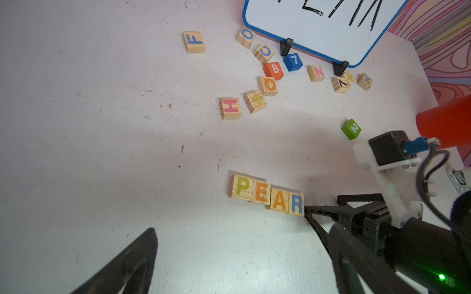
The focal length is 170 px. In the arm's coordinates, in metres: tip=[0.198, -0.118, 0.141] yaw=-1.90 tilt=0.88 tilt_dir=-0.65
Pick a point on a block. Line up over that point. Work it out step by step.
Block: at (280, 201)
Where the gripper would land: (199, 221)
Gap right in the image ≈ 0.112 m
Gap up in the image ≈ 0.024 m
Image right, in the arm's axes = (cos(yaw), sin(yaw)) = (cos(-1.90), sin(-1.90)) = (-0.323, -0.946)
Image up, in the arm's axes = (-sin(yaw), cos(yaw)) = (0.946, -0.323)
Move = gap right × image right + gap up × image up = 0.112 × (-0.323, -0.946) + 0.024 × (0.946, -0.323) = (-0.013, -0.114) m
New position = tip + move = (0.198, -0.118) + (-0.013, -0.114) = (0.185, -0.232) m
Distance to move = √((-0.013)² + (-0.114)²) = 0.115 m
Already lined up (within 0.02 m)? 0.115 ≥ 0.02, so no
